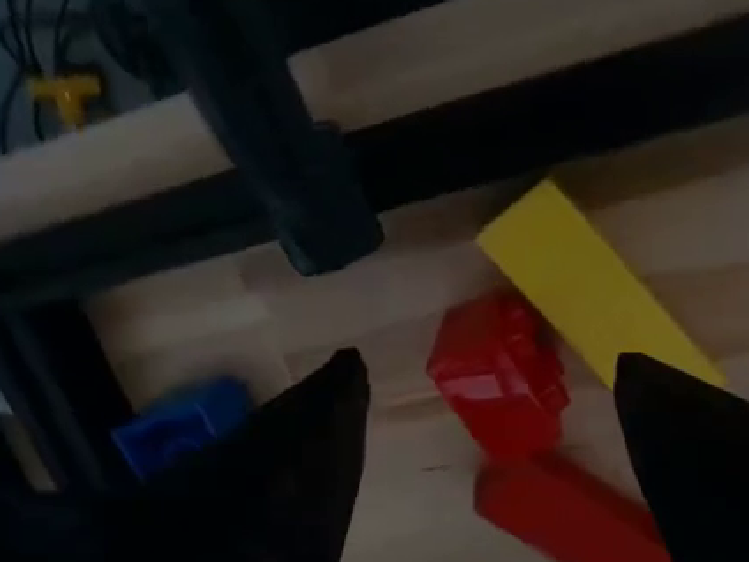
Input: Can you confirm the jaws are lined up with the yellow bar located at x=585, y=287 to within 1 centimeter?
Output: no
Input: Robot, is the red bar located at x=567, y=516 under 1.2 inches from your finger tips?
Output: no
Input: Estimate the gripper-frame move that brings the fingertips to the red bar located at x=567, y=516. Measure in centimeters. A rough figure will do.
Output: right 2 centimeters, down 6 centimeters and forward 3 centimeters
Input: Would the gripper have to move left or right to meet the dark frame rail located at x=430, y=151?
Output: left
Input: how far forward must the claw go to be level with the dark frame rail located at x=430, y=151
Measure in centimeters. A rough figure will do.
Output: approximately 4 centimeters
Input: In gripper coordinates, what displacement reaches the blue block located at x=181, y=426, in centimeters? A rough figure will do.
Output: left 9 centimeters, down 4 centimeters and forward 4 centimeters
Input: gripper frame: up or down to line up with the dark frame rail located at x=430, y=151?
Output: up
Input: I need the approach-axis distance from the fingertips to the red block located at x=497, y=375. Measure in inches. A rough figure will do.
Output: approximately 1 inch
